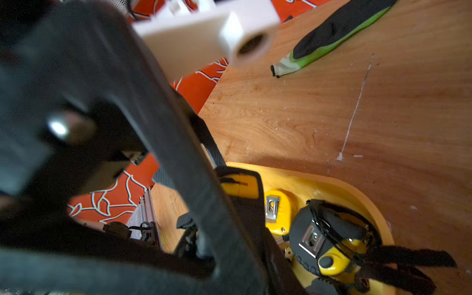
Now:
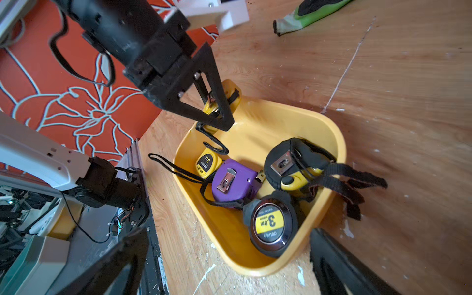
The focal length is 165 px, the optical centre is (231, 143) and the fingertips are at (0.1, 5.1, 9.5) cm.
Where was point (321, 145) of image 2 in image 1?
[344, 205]
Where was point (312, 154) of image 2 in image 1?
[342, 222]
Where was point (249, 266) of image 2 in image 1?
out of view
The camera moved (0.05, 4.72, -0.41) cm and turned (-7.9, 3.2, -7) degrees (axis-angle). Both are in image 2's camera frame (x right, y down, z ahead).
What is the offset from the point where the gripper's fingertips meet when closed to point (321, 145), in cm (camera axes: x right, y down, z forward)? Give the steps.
Same point in image 1: (344, 205)
Lens distortion: small, but non-square pixels can throw off triangulation
Depth ≈ 18.9 cm
Right of the camera = (x − centre x) × depth / focal length = (321 − 231) × 18.9 / 165 = 10.3 cm
Down from the camera = (y − centre y) × depth / focal length = (145 − 143) × 18.9 / 165 = 0.2 cm
From the fingertips = (right, down, depth) − fingertips = (10.3, 0.2, 18.9) − (0.1, 5.1, 9.5) = (10.2, -4.9, 9.4) cm
Would closing now pinch that exact spot? no
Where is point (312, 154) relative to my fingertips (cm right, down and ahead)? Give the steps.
Same point in image 1: (342, 222)
Lens distortion: small, but non-square pixels can throw off triangulation
Depth ≈ 18.2 cm
Right of the camera = (x − centre x) × depth / focal length = (312 − 231) × 18.2 / 165 = 8.9 cm
Down from the camera = (y − centre y) × depth / focal length = (154 − 143) × 18.2 / 165 = 1.2 cm
From the fingertips = (right, down, depth) − fingertips = (8.9, 1.2, 18.2) − (0.1, 5.1, 9.5) = (8.8, -3.9, 8.7) cm
Would closing now pinch that exact spot? no
